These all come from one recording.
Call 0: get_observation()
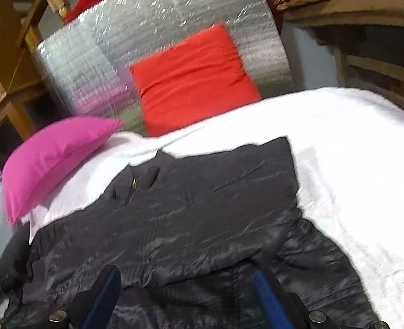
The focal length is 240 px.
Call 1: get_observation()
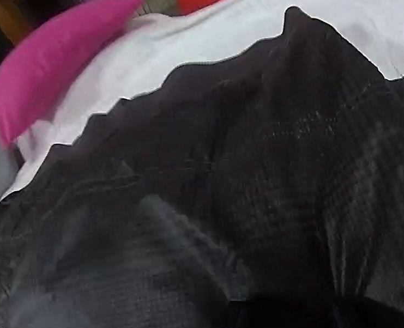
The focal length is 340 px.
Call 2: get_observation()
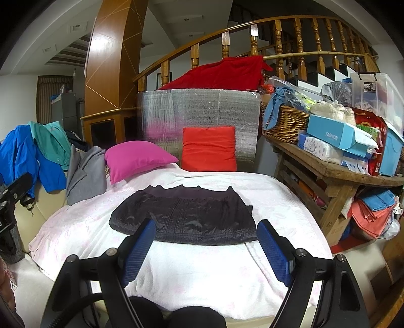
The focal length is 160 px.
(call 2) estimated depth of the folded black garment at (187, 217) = 486 mm
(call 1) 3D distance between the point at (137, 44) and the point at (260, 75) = 532 mm
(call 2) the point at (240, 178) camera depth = 911 mm
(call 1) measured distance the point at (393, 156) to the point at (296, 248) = 53 mm
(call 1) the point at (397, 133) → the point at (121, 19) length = 645 mm
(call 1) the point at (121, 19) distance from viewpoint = 638 mm
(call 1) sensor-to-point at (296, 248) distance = 117 mm
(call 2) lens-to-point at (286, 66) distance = 2169 mm
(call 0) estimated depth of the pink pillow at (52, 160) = 512 mm
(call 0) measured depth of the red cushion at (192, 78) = 771 mm
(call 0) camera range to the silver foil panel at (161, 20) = 799 mm
